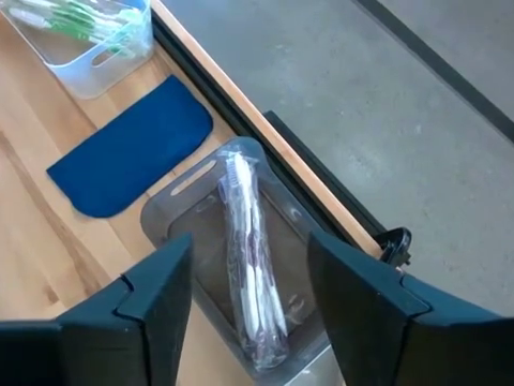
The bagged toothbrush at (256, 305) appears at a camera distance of 32.1 cm.
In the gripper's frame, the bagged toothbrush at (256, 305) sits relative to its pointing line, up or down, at 15.6 cm down.
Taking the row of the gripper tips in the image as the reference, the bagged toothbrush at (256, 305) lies below it.
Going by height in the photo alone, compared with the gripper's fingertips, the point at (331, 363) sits lower.
